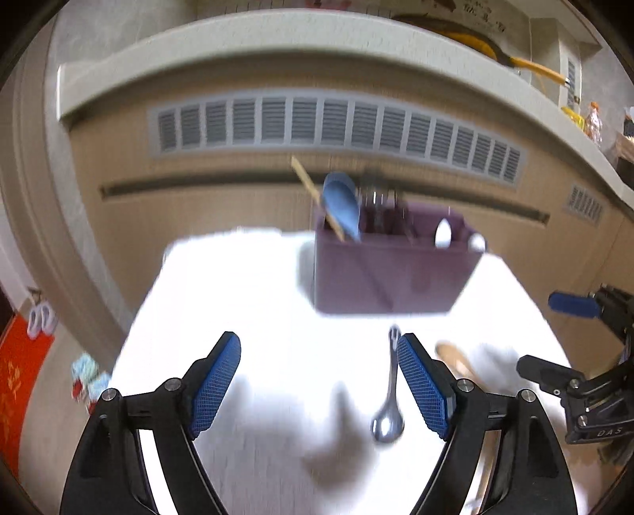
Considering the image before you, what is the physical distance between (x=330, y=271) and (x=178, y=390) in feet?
0.555

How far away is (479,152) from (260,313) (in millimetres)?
370

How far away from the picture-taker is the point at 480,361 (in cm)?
21.5

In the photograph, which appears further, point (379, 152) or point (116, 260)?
point (116, 260)

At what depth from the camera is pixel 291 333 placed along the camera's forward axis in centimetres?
23.9

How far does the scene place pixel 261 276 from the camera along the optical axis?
300mm

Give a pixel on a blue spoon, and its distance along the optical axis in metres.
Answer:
[342,206], 0.246 metres

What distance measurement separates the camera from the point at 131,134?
0.233 meters

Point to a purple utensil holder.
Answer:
(396,269)

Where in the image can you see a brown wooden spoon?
(455, 358)

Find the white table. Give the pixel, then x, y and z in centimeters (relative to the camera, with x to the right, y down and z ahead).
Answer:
(253, 285), at (-7.7, 2.2, 28.7)

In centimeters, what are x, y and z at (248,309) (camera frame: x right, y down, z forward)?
(-7.6, 4.6, 25.7)

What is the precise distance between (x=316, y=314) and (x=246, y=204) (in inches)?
7.14

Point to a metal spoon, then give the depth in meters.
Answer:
[390,403], 0.183 meters

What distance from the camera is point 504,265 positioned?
364mm

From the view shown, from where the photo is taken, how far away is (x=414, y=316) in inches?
10.45

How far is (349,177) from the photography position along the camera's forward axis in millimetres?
302

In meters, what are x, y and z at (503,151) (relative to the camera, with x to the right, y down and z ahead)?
(0.286, -0.179, 0.264)

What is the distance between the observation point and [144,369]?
0.180m

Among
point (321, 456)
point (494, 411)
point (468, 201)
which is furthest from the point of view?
point (468, 201)

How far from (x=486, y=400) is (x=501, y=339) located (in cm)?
25.5

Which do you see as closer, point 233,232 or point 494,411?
point 494,411
